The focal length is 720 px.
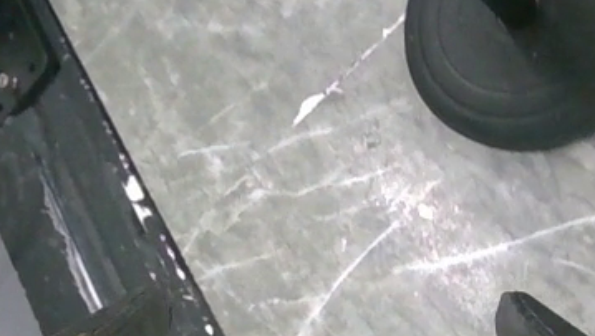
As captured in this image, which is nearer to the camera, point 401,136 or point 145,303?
point 145,303

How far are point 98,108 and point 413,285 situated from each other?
245mm

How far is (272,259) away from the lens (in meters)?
0.381

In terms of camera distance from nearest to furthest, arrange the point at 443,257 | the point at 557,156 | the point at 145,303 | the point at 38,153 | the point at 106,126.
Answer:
the point at 145,303
the point at 557,156
the point at 443,257
the point at 106,126
the point at 38,153

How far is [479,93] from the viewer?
317mm

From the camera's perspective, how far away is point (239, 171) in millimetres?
401

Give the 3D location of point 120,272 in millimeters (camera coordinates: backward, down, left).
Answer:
(-440, 64, 106)

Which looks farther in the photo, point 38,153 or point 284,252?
point 38,153

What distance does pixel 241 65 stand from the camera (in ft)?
1.346

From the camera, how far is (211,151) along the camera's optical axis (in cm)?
41.5

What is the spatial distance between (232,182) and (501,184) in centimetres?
15.3

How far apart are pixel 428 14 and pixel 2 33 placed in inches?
12.67

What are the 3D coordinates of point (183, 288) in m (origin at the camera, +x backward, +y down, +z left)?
(-0.412, 0.069, 0.064)

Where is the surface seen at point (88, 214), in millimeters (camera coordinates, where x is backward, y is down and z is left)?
(-462, 30, 130)

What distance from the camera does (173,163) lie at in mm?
430

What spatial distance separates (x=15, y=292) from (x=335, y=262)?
246mm

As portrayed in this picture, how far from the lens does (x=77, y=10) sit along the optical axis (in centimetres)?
49.7

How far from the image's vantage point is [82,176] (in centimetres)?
47.1

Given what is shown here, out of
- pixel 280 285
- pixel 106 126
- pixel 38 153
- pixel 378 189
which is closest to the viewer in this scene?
pixel 378 189

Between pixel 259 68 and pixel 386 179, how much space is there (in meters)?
0.103

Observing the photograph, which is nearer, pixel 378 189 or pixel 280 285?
pixel 378 189

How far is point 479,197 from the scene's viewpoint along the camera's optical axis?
1.053 feet

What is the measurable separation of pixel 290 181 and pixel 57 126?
19.2cm
